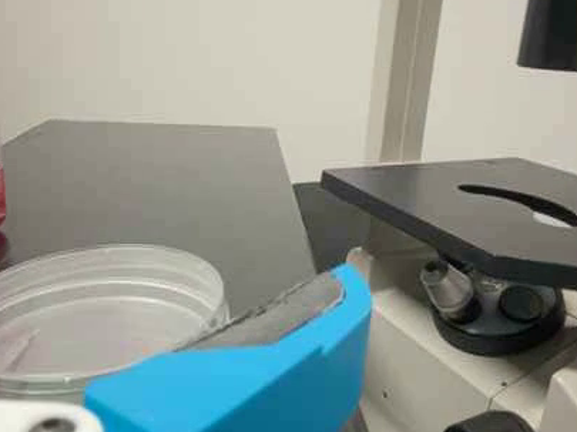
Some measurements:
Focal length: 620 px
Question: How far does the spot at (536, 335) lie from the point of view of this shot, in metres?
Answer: Maybe 0.36 metres.

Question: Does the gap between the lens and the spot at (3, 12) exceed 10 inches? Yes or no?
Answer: yes

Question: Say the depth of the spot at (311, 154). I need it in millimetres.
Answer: Approximately 969 millimetres.

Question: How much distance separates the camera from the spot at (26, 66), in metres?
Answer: Depth: 0.91 metres.

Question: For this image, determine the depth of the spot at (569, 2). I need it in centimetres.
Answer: Roughly 32 centimetres from the viewpoint.

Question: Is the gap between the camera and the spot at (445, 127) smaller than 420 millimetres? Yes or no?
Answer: no

